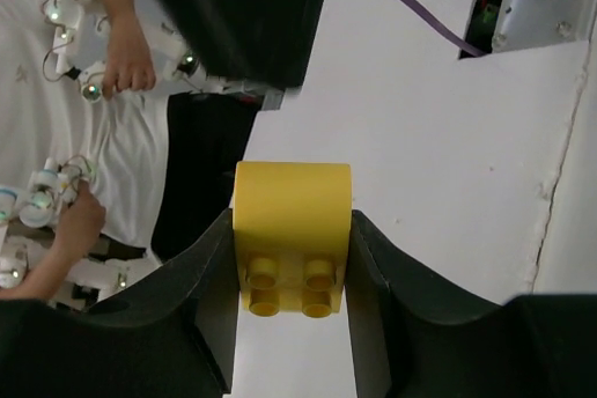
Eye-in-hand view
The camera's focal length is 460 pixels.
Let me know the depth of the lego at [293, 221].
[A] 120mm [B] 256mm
A

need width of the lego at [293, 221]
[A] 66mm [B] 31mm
B

